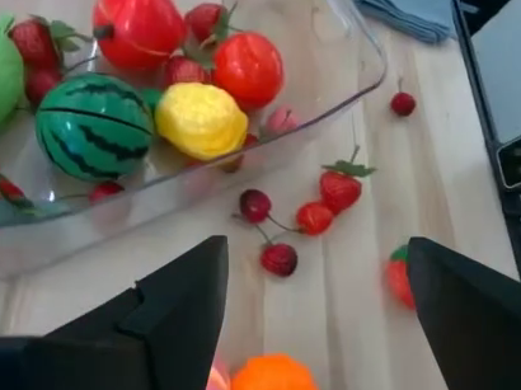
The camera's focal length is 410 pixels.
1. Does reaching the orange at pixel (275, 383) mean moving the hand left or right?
Left
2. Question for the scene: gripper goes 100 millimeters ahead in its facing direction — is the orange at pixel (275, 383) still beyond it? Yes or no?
No
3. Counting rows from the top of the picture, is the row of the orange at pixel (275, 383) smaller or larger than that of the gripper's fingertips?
Larger
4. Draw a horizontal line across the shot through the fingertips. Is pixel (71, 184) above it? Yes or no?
Yes
